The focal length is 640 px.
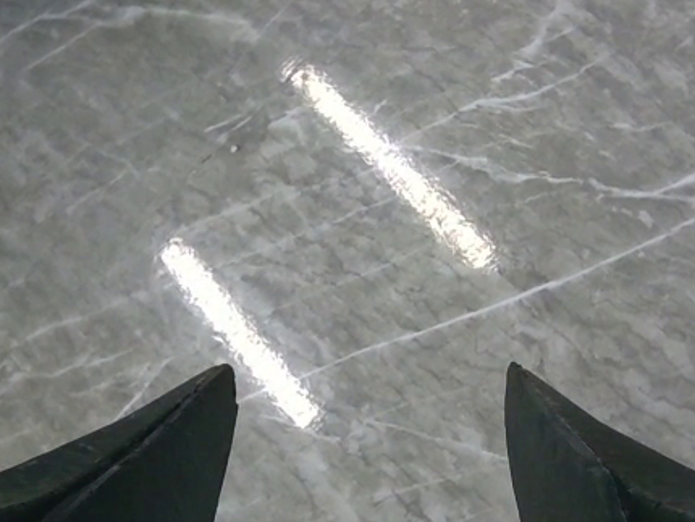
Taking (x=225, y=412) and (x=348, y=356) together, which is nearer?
(x=225, y=412)

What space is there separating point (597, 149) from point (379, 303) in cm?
13.9

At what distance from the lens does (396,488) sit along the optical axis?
319 mm

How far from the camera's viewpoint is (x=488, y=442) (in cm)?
31.1

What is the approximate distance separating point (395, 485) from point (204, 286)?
0.508ft

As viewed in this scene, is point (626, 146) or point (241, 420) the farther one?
point (241, 420)

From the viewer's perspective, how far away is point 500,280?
0.325 metres

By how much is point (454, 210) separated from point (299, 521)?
0.184 m

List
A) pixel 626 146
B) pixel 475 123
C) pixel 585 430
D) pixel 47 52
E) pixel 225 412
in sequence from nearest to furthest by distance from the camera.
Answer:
pixel 585 430
pixel 225 412
pixel 626 146
pixel 475 123
pixel 47 52

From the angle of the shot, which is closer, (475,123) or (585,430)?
(585,430)

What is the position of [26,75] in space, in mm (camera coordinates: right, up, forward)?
(-209, 121, 435)

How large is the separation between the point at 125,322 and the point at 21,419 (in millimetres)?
89

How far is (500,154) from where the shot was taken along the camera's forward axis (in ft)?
1.107

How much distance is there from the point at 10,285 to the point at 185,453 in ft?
1.137

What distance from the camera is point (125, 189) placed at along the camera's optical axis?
0.397 m

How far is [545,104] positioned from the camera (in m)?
0.336

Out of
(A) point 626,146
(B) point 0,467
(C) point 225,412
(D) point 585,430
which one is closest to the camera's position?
(D) point 585,430

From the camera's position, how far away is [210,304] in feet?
1.205

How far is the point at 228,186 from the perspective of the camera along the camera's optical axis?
378 millimetres

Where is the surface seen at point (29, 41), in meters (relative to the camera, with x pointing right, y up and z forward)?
(-0.208, 0.144, 0.439)

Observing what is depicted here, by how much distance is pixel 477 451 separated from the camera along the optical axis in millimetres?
311

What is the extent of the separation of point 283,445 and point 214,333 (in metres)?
0.075

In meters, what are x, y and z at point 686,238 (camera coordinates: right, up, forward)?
(0.167, 0.011, 0.303)
